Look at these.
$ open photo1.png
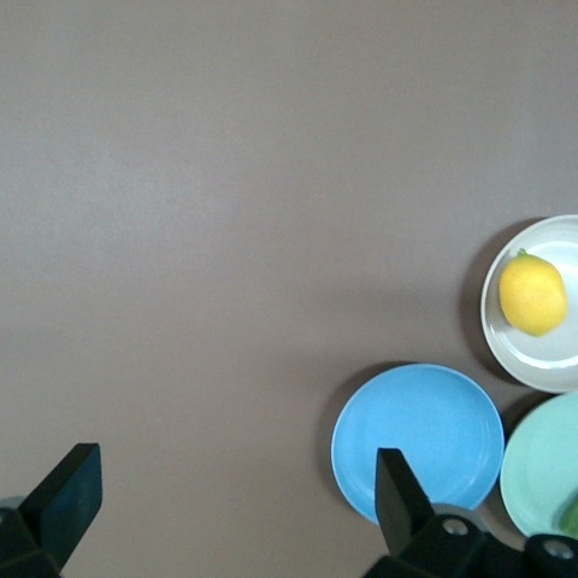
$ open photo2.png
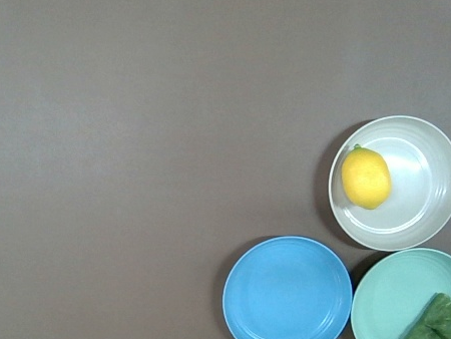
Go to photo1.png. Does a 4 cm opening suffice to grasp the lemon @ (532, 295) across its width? no
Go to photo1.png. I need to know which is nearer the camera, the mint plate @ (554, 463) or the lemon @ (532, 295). I'd say the lemon.
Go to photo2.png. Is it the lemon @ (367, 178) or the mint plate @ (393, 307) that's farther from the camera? The mint plate, by depth.
